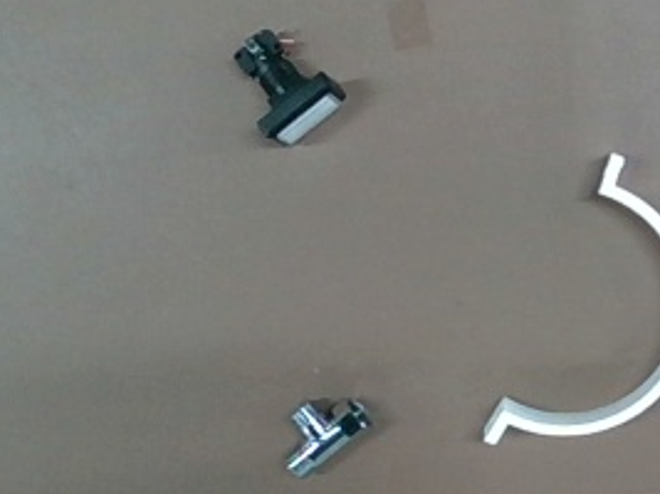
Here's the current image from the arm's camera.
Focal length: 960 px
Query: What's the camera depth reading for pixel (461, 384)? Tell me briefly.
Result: 23.6 in from the camera.
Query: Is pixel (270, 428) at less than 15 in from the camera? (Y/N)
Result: N
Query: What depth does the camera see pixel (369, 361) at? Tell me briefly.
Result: Pixel (369, 361) sits about 24.0 in away.
